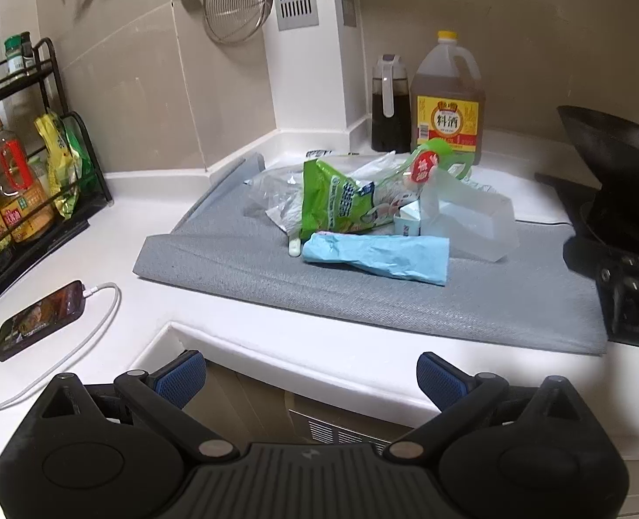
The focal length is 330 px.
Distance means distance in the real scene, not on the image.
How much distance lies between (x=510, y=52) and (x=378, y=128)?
33.4 centimetres

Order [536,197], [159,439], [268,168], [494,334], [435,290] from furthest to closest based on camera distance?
[268,168] > [536,197] > [435,290] > [494,334] > [159,439]

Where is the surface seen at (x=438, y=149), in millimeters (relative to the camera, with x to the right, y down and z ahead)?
(125, -117, 314)

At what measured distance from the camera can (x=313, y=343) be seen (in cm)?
25.8

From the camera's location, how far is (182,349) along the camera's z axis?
30.3 cm

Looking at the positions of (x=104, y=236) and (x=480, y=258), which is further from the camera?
(x=104, y=236)

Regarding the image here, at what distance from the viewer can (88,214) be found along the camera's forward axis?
0.53 m

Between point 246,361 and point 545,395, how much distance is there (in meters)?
0.24

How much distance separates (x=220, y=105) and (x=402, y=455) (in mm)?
524

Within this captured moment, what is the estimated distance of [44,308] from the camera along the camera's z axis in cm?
30.9

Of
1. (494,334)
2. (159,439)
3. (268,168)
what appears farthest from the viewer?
(268,168)

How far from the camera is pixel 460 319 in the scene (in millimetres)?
241

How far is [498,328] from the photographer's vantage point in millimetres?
229

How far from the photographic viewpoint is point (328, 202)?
309 mm

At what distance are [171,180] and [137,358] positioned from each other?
33.5 centimetres

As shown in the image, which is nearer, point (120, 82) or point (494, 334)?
point (494, 334)

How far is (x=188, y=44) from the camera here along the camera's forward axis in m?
0.36

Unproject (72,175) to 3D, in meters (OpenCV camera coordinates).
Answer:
(-0.471, -0.169, 0.477)

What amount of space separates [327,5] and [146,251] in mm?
491

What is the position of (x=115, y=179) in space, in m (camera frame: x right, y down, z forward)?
(-0.412, -0.169, 0.552)

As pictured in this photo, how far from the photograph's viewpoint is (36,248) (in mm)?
426

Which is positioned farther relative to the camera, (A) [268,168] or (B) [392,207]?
(A) [268,168]

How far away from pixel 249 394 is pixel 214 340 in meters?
0.14
